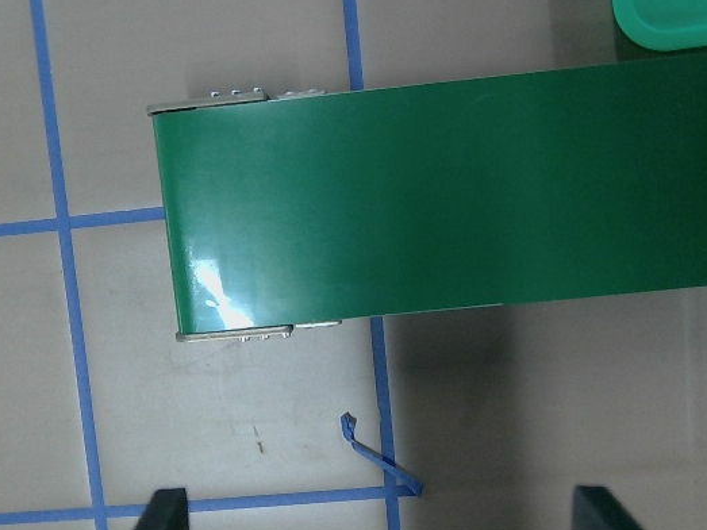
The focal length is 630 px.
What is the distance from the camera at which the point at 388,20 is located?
475 millimetres

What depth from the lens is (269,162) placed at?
413 millimetres

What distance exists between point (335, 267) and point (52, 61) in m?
0.282

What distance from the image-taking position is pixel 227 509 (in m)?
0.508

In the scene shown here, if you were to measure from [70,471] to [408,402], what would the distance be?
0.282 metres

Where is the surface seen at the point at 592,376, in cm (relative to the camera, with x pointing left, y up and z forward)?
(-18.7, -8.7, 49.4)

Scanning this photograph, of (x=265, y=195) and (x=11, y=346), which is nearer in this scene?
(x=265, y=195)

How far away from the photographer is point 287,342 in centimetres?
49.6

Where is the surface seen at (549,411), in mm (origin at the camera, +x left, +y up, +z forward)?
(-154, -116, 497)

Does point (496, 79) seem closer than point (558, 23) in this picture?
Yes

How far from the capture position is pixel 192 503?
0.508 m

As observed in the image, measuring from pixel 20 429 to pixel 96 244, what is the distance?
6.55 inches

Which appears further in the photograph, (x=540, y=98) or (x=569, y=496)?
(x=569, y=496)

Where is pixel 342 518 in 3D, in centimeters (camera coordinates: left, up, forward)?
(0.9, -20.6, 50.6)

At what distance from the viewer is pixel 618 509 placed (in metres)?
0.132

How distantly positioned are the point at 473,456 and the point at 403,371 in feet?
0.291

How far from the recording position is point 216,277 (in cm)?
41.9

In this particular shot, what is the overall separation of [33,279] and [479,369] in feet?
1.189

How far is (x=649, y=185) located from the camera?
0.411 meters

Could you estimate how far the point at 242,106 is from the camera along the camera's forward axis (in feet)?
1.344

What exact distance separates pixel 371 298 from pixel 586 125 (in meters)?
0.179
